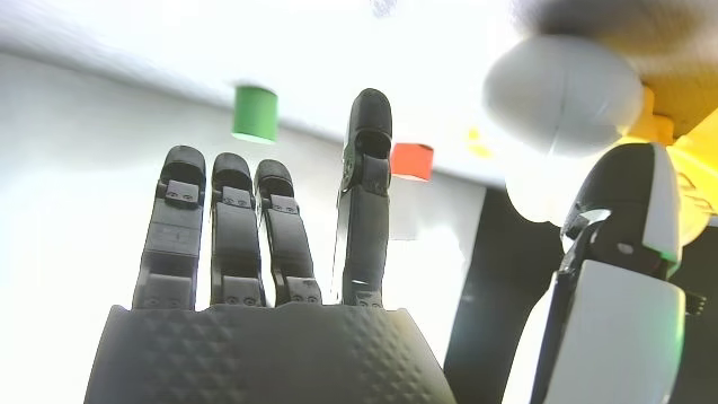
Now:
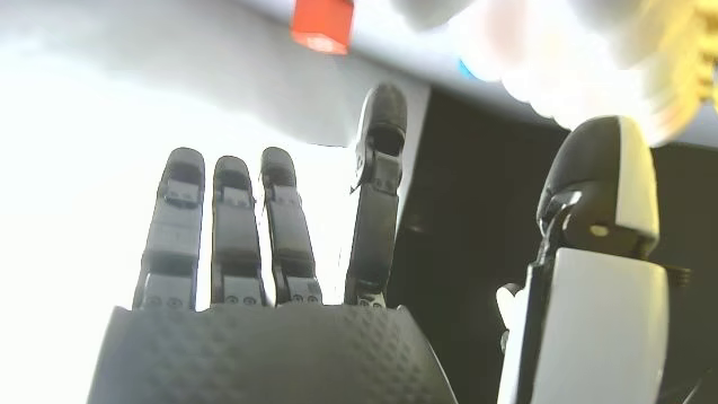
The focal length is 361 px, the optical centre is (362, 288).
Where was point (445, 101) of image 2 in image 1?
[498, 196]
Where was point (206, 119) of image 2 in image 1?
[316, 224]
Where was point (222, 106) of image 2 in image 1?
[327, 215]
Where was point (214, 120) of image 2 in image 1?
[321, 225]
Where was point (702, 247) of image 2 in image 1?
out of view
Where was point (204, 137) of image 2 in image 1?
[313, 237]
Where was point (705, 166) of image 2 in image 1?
out of view
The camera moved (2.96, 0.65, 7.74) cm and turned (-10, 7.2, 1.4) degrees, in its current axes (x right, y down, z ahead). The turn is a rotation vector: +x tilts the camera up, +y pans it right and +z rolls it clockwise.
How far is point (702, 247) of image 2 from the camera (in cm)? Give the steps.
In image 1: out of view, so can't triangulate
Depth ≈ 44.4 cm
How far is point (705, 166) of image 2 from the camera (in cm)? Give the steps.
In image 1: out of view, so can't triangulate
Depth ≈ 43.3 cm
